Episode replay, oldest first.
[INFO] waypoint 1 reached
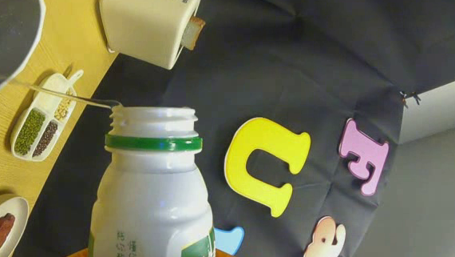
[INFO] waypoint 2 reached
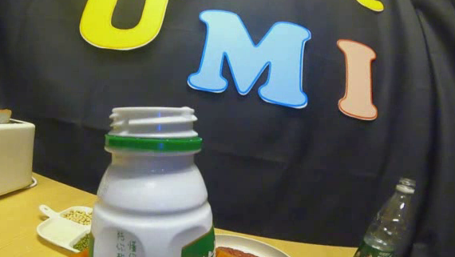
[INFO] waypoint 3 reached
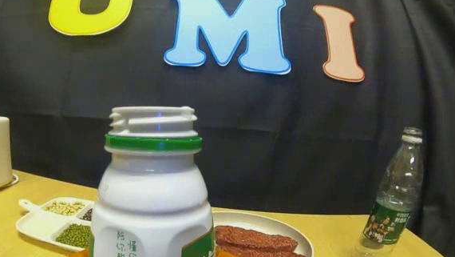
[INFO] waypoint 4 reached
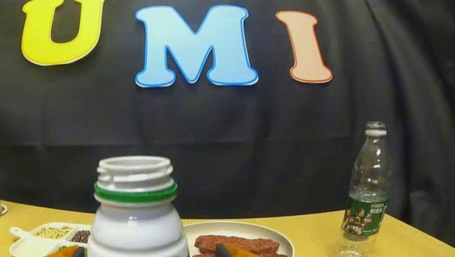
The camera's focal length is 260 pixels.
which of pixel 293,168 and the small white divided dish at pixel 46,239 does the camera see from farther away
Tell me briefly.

I think pixel 293,168.

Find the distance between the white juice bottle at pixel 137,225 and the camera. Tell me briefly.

The depth is 10.1 cm.

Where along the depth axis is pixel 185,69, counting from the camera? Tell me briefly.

Somewhere near 62.0 cm.

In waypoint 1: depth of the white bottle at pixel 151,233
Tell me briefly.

It's about 8.2 cm away.

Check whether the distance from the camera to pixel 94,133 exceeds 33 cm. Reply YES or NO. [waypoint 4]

YES

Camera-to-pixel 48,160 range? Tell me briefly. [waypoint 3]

Roughly 56.7 cm from the viewpoint.

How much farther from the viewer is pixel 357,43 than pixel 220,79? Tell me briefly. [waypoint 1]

That's about 13.9 cm.

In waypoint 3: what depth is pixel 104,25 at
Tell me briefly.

About 56.6 cm.

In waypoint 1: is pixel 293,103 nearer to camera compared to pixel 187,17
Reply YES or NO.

NO

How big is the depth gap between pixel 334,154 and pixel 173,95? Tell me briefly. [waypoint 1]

14.5 cm behind.

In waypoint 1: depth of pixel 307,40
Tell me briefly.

91.7 cm.

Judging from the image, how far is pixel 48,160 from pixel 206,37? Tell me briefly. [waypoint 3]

I get 54.7 cm.

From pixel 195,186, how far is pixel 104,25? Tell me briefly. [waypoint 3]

~64.2 cm

